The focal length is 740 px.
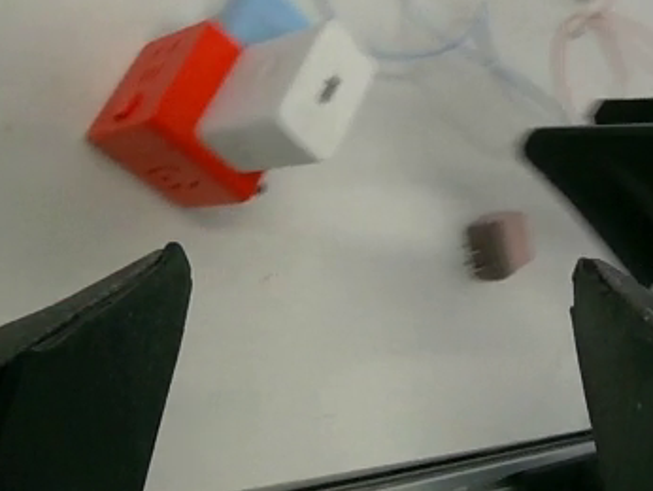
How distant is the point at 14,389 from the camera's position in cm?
9.0

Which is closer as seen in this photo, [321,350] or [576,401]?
[321,350]

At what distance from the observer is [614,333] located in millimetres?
114

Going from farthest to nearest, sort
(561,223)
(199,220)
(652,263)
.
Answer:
(561,223)
(199,220)
(652,263)

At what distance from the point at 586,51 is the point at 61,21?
1.604 feet

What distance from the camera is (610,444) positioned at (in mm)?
118

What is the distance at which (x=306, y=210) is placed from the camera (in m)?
0.43

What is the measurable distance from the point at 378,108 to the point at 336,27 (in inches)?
7.24

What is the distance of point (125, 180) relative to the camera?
35.8cm

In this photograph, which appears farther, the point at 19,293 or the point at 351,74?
the point at 19,293

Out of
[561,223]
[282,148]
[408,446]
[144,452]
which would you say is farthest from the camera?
[561,223]

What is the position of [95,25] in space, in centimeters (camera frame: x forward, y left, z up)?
(34.7, 10.6, 10.2)

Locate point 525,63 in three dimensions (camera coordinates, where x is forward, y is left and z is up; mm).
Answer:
(587, -164, 150)

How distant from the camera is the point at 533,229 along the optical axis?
1.929 ft

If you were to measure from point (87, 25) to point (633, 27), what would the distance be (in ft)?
1.92

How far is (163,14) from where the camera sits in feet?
1.21

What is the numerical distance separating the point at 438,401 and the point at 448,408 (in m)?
0.01

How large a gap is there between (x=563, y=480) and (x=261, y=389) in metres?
0.30

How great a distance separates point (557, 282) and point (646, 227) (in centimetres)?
36.4

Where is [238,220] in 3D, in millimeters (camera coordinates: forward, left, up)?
(400, 45, 14)

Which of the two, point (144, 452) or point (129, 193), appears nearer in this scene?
point (144, 452)

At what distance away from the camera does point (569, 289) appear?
0.62m

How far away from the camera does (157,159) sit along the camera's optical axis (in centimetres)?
32.9
